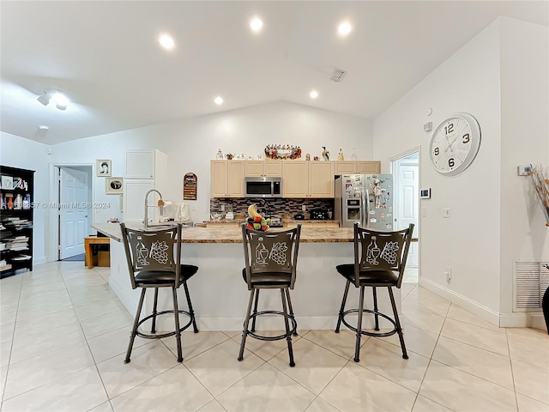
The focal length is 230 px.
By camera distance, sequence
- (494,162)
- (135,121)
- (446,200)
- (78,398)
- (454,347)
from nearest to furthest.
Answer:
1. (78,398)
2. (454,347)
3. (494,162)
4. (446,200)
5. (135,121)

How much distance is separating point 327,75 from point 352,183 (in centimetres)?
179

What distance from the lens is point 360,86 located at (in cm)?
363

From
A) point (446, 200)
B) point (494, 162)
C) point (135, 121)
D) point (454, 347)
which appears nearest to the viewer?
point (454, 347)

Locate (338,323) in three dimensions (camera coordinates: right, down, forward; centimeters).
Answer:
(56, 102, 199)

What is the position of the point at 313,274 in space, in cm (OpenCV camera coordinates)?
(36, 62, 208)

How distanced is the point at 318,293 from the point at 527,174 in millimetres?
2242

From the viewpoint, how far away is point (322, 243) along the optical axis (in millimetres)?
2055

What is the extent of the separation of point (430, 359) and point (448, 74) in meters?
3.08

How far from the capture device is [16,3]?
6.03 feet

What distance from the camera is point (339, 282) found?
6.84 feet

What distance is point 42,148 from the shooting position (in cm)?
444

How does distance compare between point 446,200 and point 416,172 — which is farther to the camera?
point 416,172

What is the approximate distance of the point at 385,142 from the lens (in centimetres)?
430

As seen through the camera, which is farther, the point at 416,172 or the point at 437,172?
the point at 416,172

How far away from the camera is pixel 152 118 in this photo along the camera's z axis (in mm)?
4387

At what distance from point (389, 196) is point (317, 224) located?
1.35m

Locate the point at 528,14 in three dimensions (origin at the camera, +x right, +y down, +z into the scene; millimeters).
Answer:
(2312, -1743, 2076)

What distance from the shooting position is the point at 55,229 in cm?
460

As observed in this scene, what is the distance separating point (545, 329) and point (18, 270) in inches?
280

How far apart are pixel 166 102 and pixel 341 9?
2.96m

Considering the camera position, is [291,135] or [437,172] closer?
[437,172]

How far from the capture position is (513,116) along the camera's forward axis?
7.04 feet
